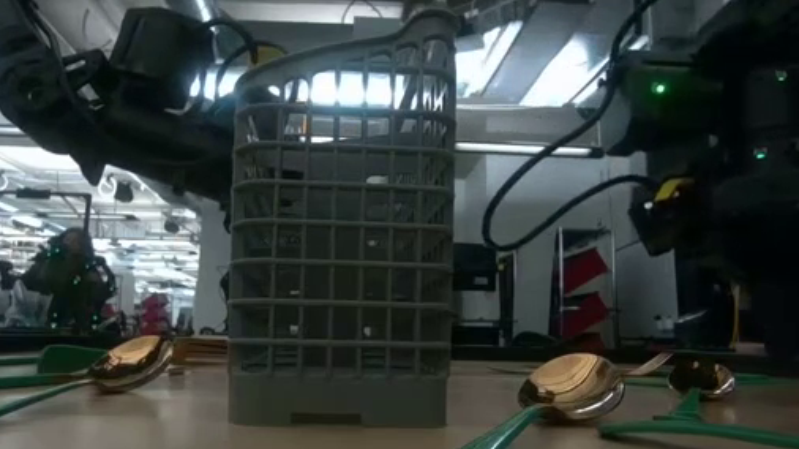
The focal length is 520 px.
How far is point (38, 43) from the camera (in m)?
0.390
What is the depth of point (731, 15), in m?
0.377
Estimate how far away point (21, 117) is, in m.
0.386
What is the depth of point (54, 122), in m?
0.390
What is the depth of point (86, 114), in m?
0.414
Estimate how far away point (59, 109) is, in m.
0.391
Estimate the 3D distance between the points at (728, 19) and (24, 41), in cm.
52.9
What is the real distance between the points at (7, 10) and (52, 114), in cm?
9.3
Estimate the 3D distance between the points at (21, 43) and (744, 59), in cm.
55.0
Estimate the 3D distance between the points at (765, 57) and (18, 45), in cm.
56.3
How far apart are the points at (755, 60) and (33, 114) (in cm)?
54.3
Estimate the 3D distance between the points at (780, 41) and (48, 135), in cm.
53.9
